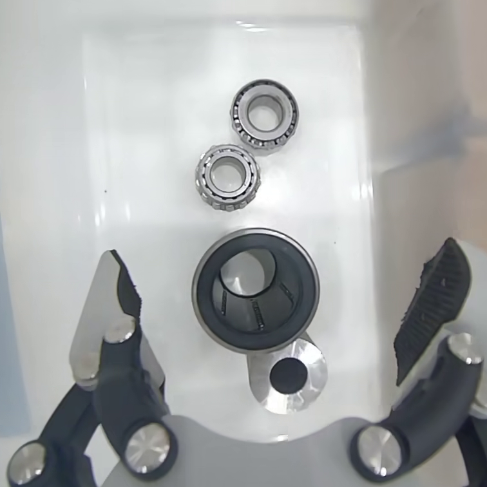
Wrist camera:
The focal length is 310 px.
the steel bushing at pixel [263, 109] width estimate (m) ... 0.038
